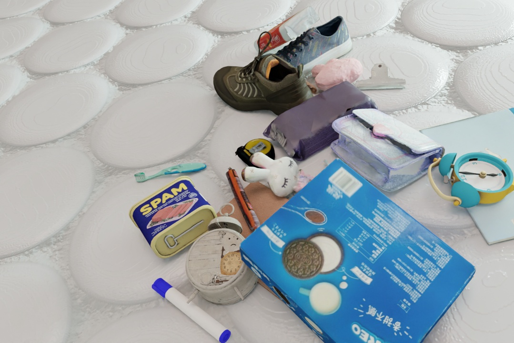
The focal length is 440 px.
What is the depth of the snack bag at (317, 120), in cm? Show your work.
Edges: (279, 144), (366, 95)
Real size ≈ 18.6 cm
Apparent size = √((366 − 279)² + (144 − 95)²) = 100 px
Distance = focal length × real size ÷ apparent size = 440 × 18.6 ÷ 100 = 81.8 cm
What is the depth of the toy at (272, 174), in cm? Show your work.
Edges: (250, 157), (307, 183)
Real size ≈ 10.5 cm
Apparent size = √((307 − 250)² + (183 − 157)²) = 63 px
Distance = focal length × real size ÷ apparent size = 440 × 10.5 ÷ 63 = 73.3 cm
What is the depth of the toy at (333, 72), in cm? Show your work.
Edges: (314, 79), (362, 66)
Real size ≈ 10.4 cm
Apparent size = √((362 − 314)² + (79 − 66)²) = 50 px
Distance = focal length × real size ÷ apparent size = 440 × 10.4 ÷ 50 = 91.5 cm
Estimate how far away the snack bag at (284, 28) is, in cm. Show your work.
Edges: (260, 48), (315, 12)
Real size ≈ 14.4 cm
Apparent size = √((315 − 260)² + (48 − 12)²) = 66 px
Distance = focal length × real size ÷ apparent size = 440 × 14.4 ÷ 66 = 96.0 cm
